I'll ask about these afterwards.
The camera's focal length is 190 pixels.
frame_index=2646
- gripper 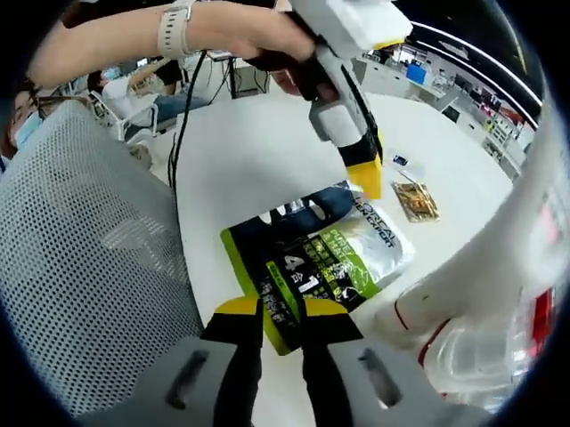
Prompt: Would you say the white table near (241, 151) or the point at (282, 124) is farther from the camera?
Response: The point at (282, 124)

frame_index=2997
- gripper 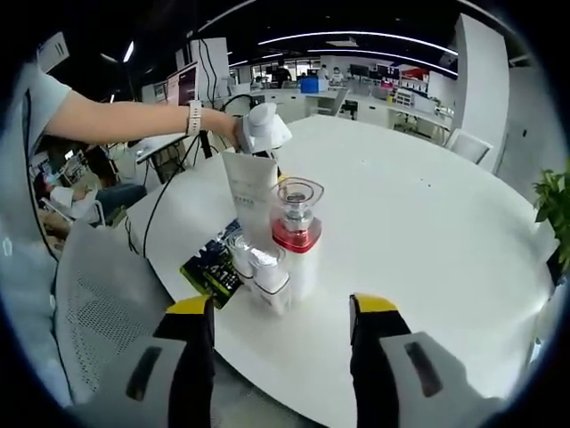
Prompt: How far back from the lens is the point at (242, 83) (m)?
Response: 2.983 m

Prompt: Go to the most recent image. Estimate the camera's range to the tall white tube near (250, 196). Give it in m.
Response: 0.166 m

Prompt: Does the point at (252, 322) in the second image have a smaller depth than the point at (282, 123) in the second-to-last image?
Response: Yep

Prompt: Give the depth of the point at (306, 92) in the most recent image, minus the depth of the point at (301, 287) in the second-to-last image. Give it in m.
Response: 2.274 m

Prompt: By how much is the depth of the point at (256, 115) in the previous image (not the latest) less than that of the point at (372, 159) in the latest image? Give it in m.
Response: 0.233 m

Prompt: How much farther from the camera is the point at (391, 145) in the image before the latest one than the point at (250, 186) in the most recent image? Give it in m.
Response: 0.115 m

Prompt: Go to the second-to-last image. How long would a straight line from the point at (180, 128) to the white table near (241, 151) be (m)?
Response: 0.167 m

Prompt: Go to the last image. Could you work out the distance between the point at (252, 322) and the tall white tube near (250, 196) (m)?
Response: 0.163 m

